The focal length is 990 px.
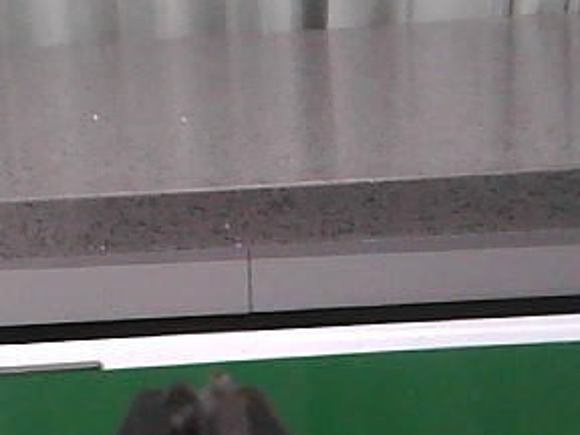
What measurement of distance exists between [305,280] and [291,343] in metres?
0.041

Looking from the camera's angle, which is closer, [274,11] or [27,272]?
[27,272]

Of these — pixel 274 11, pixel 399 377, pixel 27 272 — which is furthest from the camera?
pixel 274 11

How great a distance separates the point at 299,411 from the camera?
1.314ft

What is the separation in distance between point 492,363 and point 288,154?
0.260 metres

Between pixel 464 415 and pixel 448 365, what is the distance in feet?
0.137

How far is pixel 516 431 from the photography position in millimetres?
384

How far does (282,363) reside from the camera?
1.443 feet

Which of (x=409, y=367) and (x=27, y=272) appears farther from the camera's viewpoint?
(x=27, y=272)

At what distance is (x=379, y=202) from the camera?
1.972ft

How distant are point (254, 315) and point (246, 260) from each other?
0.040 m

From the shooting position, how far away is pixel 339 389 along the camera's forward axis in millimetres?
418

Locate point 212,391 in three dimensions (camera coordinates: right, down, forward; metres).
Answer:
(-0.009, 0.019, 0.110)

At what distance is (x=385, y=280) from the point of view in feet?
2.067

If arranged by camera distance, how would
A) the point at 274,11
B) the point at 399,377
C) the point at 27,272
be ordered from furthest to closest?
1. the point at 274,11
2. the point at 27,272
3. the point at 399,377

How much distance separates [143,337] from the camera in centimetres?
63.3

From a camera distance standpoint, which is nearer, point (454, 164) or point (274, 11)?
point (454, 164)

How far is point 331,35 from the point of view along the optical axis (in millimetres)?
1115

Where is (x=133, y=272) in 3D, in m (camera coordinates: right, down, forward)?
(-0.098, 0.035, 0.614)

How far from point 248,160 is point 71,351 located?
16.8 centimetres

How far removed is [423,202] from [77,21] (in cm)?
68.4

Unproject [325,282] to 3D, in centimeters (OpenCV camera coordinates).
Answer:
(2.2, 4.1, 62.8)

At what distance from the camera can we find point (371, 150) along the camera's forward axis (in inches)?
25.90
